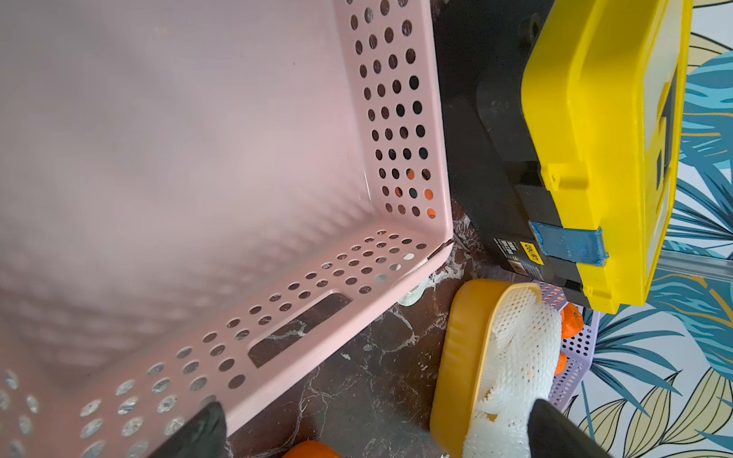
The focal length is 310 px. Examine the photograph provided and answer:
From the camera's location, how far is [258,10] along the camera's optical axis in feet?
0.659

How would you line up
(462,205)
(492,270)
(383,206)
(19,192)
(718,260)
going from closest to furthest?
(19,192)
(383,206)
(462,205)
(492,270)
(718,260)

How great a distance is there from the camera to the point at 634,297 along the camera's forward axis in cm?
33.4

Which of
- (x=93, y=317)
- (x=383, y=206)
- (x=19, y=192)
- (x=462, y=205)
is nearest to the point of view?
(x=19, y=192)

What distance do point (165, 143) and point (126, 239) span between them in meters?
0.055

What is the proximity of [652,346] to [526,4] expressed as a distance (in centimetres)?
79.5

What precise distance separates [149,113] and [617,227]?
0.336 m

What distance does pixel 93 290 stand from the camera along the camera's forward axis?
168 mm

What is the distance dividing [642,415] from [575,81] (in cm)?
79.0

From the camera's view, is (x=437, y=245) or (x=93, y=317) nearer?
(x=93, y=317)

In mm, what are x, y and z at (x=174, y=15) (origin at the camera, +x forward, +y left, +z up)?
(175, 104, 109)

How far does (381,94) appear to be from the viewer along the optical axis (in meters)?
0.234

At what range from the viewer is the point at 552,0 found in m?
0.186

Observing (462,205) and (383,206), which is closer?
(383,206)

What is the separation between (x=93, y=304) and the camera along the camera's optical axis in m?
0.168

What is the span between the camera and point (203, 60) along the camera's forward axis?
0.611 feet

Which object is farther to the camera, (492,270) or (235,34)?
(492,270)

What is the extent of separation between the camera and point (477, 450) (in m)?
0.346

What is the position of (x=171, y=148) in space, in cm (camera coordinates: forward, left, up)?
(18.2, 11.2, 4.3)

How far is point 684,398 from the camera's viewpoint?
586 mm

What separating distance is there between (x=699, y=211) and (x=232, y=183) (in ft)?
2.544

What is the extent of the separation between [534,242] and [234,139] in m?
0.318

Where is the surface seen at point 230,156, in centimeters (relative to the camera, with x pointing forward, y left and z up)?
(20.2, 8.7, 4.4)
